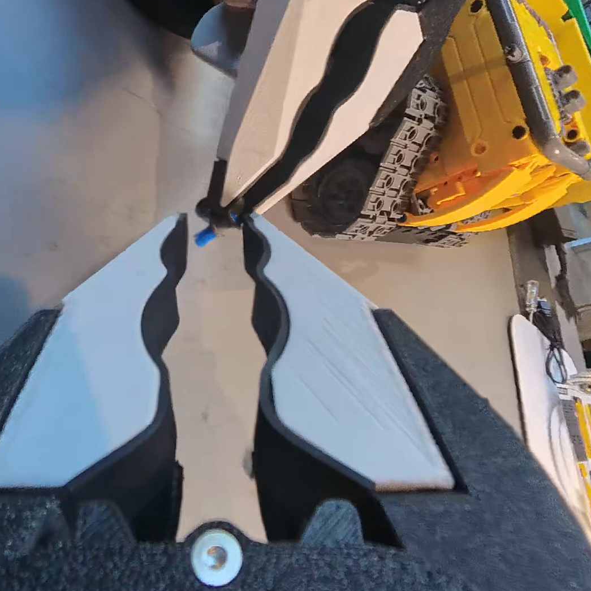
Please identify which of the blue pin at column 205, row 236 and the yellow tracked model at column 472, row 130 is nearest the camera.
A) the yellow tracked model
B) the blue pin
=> B
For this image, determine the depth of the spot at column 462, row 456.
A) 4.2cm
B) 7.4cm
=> B
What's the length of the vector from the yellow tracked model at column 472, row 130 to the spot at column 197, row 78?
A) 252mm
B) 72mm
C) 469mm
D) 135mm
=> D
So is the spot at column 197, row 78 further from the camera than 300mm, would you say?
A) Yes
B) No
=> B
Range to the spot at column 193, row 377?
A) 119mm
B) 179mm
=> B
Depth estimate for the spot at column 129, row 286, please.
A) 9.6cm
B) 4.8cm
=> A
